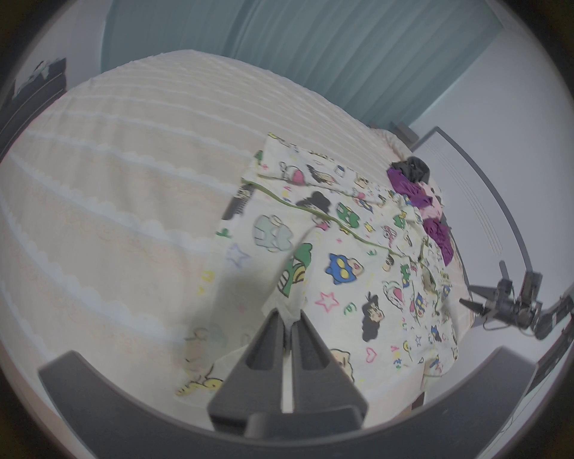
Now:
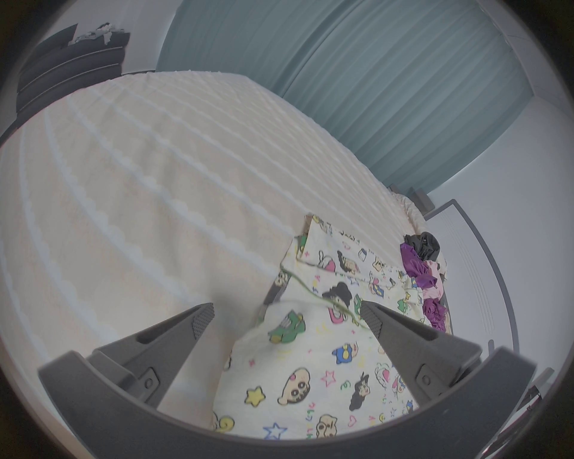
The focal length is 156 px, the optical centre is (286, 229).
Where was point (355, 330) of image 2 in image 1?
[347, 241]
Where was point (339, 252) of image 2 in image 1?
[309, 166]
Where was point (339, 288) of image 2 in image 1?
[315, 199]
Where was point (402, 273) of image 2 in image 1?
[392, 192]
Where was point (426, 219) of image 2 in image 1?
[412, 150]
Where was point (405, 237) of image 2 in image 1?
[391, 164]
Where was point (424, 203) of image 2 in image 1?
[408, 135]
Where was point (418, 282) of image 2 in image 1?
[413, 202]
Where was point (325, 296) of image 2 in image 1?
[299, 205]
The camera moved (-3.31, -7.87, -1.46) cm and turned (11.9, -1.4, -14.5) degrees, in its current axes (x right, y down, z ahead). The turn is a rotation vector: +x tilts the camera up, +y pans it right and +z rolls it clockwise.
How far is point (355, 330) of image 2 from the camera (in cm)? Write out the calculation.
Match in image 1: (347, 241)
Lens distortion: too large to triangulate
Estimated depth ≈ 20.8 cm
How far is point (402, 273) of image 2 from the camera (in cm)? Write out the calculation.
Match in image 1: (392, 192)
Lens distortion: too large to triangulate
Estimated depth ≈ 39.4 cm
